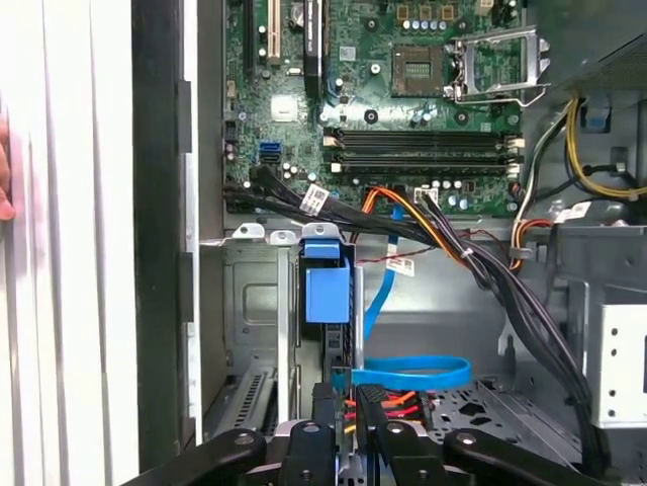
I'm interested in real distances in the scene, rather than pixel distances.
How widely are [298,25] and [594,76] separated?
221 millimetres

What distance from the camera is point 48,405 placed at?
0.353 meters

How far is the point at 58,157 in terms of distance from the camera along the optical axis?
1.137ft

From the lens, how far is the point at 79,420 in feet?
1.163

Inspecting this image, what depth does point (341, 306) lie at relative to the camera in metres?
0.193

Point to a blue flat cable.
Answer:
(414,370)

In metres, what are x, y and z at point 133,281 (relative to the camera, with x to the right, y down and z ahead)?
(-0.082, 0.015, 0.175)

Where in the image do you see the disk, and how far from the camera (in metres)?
(326,289), 0.192 metres

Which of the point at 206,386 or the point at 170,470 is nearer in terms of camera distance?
the point at 170,470

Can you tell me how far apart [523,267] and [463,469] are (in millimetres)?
246

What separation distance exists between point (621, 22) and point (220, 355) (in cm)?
34.7

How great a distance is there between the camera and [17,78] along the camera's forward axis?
34.4 cm

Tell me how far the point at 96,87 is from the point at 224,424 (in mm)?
299

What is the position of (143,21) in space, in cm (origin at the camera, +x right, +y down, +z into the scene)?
(-7.7, -9.7, 17.1)

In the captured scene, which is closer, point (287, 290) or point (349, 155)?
point (287, 290)

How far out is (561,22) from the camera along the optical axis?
290 mm

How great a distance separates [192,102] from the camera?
0.585ft

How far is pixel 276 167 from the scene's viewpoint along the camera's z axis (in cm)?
32.6

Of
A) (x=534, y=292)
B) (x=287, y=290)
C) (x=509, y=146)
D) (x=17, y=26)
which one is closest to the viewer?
(x=287, y=290)
